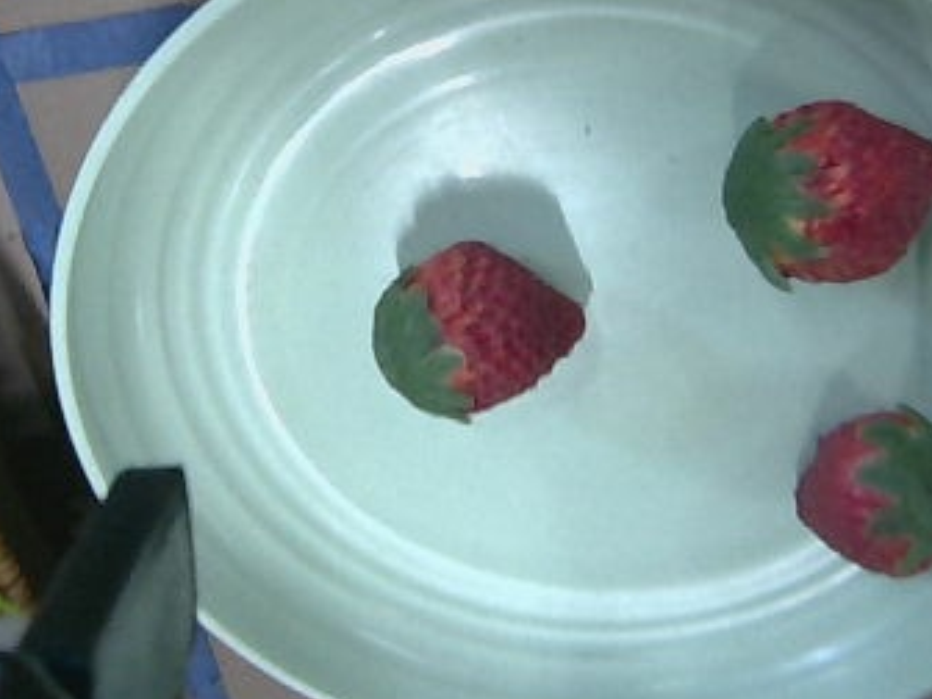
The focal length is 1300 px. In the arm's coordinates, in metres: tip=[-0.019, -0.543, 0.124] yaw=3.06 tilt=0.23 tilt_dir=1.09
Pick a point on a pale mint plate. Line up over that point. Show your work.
Pale mint plate: pixel (578, 578)
Spot straight below the gripper: (598, 192)
Error right in the picture ~ -0.003 m
Error up in the picture ~ -0.094 m
Picture right, in the arm's axes = (cos(yaw), sin(yaw)) = (cos(3.06), sin(3.06)) = (-0.997, 0.082)
Picture up, in the arm's axes = (-sin(yaw), cos(yaw)) = (-0.082, -0.997)
Move = error right * picture right + error up * picture up = -0.003 * (-0.997, 0.082) + (-0.094) * (-0.082, -0.997) = (0.011, 0.093) m
Target = tip + move = (-0.019, -0.543) + (0.011, 0.093) = (-0.008, -0.450) m
Distance to move = sqrt(0.011**2 + 0.093**2) = 0.094 m
Lined up already (within 0.02 m)? 0.094 >= 0.02, so no
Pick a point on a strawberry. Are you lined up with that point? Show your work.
Strawberry: pixel (472, 325)
Spot straight below the gripper: (598, 192)
Error right in the picture ~ -0.021 m
Error up in the picture ~ -0.015 m
Picture right, in the arm's axes = (cos(yaw), sin(yaw)) = (cos(3.06), sin(3.06)) = (-0.997, 0.082)
Picture up, in the arm's axes = (-sin(yaw), cos(yaw)) = (-0.082, -0.997)
Move = error right * picture right + error up * picture up = -0.021 * (-0.997, 0.082) + (-0.015) * (-0.082, -0.997) = (0.022, 0.013) m
Target = tip + move = (-0.019, -0.543) + (0.022, 0.013) = (0.003, -0.530) m
Distance to move = sqrt(0.022**2 + 0.013**2) = 0.026 m
Lined up (within 0.02 m)? 0.026 >= 0.02, so no
